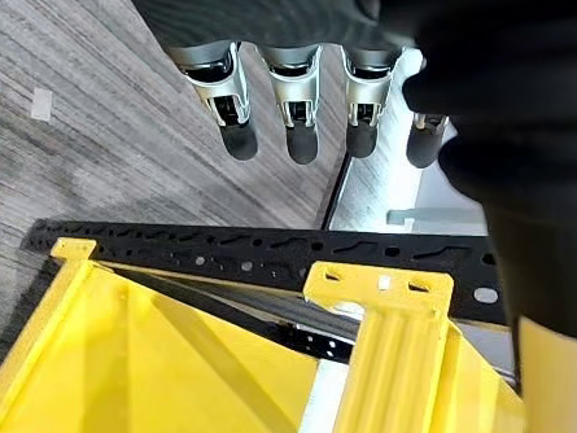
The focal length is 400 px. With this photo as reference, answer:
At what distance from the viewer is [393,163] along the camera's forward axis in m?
1.181

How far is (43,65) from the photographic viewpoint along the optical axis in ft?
1.812

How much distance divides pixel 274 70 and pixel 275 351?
19.77 inches

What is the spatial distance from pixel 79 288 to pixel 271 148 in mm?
506

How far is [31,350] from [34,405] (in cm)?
5.0

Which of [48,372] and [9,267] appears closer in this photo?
[48,372]

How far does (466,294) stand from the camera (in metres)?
0.187

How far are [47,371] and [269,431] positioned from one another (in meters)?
0.303

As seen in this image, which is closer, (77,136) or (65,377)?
(65,377)

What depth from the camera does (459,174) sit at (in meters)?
0.059

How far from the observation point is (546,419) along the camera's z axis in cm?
6.2

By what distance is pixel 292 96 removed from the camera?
15.3 centimetres

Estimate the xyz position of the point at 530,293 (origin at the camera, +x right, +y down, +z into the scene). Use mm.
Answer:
(36, 11, 56)

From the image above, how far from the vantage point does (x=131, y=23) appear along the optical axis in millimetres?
625

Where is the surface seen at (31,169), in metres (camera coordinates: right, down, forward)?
(-0.318, -0.057, 0.547)

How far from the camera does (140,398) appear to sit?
0.447 meters

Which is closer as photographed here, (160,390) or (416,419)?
(416,419)

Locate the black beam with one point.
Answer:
(226,250)
